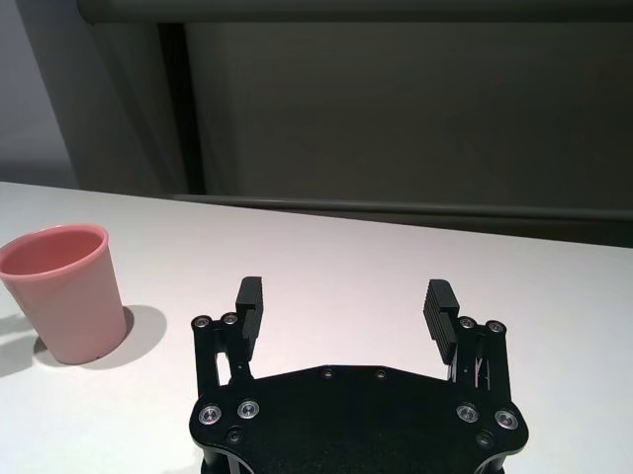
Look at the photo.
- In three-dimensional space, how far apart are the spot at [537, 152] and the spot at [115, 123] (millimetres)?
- 889 millimetres.
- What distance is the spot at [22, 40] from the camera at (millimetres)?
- 518 millimetres.
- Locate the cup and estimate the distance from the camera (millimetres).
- [65, 289], 243 millimetres
